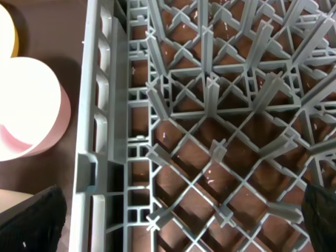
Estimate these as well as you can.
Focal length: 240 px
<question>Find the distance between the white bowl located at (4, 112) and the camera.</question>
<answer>roughly 0.30 meters</answer>
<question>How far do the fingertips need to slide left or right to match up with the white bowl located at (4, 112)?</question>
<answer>0.22 meters left</answer>
